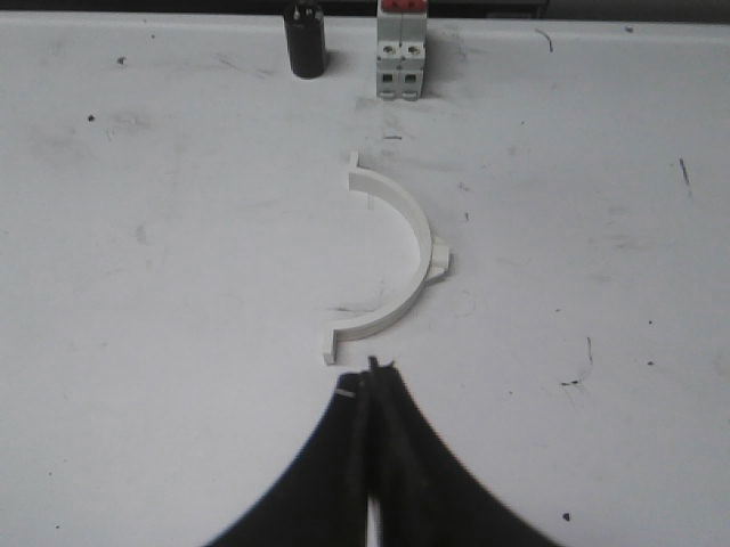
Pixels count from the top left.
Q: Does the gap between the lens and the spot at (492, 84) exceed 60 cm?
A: Nope
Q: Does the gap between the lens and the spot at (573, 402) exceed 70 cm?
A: Nope
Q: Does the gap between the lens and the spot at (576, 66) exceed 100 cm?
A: Nope
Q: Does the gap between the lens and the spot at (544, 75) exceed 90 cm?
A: Nope
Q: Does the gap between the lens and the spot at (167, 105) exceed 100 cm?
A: Nope
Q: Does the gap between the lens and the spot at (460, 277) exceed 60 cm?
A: Nope
